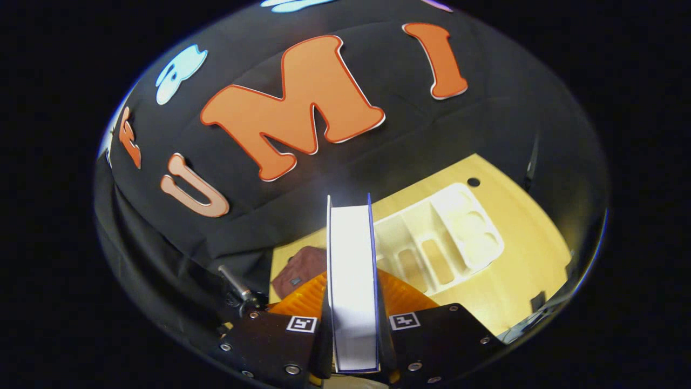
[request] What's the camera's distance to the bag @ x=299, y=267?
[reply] 605 mm.
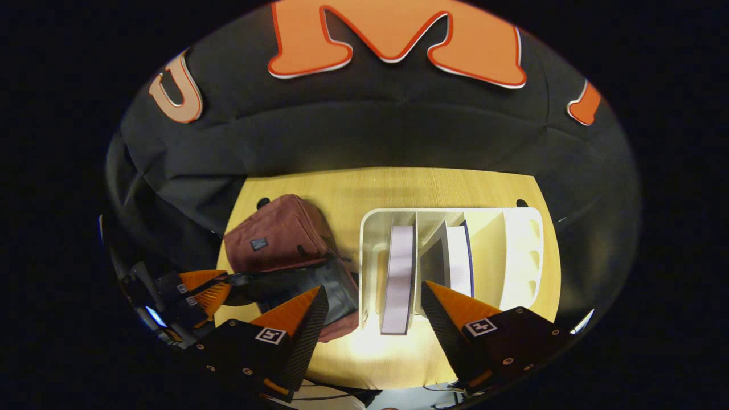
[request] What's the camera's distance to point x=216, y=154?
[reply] 382 mm.
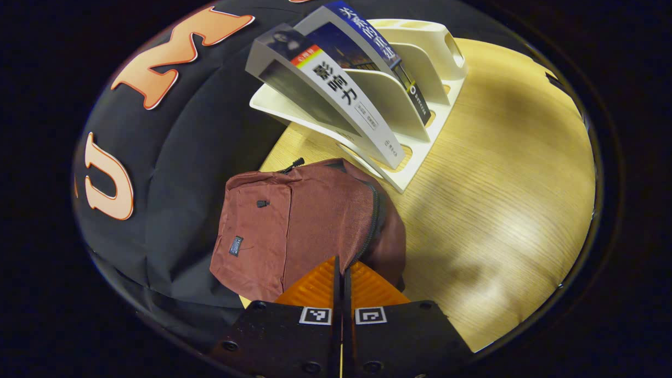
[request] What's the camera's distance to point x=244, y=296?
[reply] 243 mm.
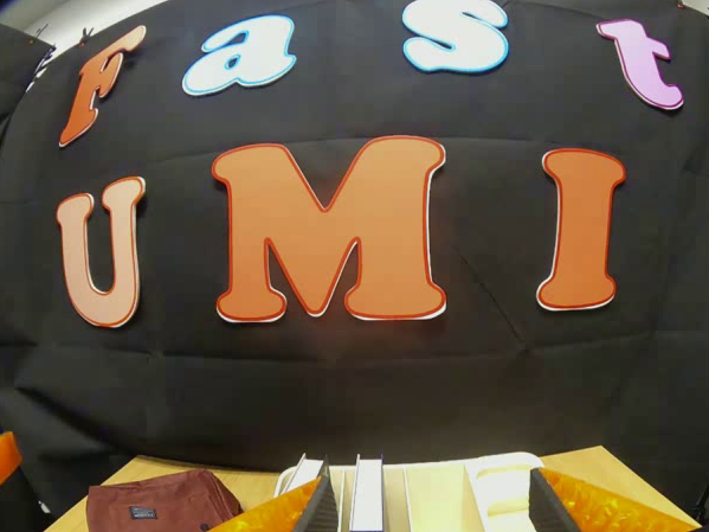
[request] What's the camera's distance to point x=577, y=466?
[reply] 603 mm.
